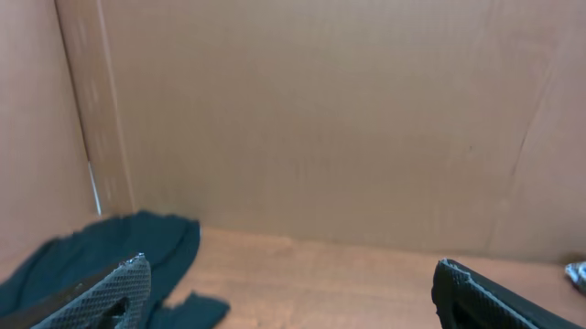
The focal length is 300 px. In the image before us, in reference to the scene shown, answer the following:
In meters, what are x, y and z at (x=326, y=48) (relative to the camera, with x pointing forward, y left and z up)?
(0.519, -0.056, 0.204)

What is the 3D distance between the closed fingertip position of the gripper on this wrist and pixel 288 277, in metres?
0.467

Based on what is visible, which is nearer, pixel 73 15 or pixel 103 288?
pixel 103 288

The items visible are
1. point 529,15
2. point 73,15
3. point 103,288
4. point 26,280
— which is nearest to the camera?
point 103,288

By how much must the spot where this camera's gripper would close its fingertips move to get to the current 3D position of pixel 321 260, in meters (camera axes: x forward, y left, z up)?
(0.488, -0.055, -0.154)

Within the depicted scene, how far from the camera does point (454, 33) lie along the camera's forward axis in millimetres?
495

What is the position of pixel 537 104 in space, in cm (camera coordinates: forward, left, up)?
(53.0, -43.9, 11.0)

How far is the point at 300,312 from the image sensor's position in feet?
1.486

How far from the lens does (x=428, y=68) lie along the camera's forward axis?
0.519m

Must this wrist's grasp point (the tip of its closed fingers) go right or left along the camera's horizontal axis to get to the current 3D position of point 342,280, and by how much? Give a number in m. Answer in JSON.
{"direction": "right", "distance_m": 0.088}

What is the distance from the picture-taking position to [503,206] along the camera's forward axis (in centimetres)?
60.9

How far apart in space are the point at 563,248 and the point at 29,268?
1001mm

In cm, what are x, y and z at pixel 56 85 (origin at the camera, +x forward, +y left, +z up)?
(57.4, 46.4, 15.6)

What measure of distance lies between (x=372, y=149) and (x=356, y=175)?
0.202ft

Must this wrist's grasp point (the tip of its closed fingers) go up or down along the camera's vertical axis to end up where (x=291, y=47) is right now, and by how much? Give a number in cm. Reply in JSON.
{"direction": "up", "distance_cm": 24.1}

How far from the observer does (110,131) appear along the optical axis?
624mm

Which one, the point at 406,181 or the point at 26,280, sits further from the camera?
the point at 406,181

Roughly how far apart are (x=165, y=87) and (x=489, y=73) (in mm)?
594

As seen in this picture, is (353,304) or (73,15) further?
(73,15)

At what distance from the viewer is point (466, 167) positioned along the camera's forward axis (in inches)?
22.95

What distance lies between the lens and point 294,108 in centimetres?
56.5

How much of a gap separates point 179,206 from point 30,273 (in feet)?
0.910

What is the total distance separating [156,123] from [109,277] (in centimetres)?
59.1

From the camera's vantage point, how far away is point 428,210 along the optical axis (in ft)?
2.045

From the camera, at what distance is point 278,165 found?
61.4 cm

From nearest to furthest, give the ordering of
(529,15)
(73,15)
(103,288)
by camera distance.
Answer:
(103,288)
(529,15)
(73,15)

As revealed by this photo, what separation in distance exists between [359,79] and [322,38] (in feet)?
0.317
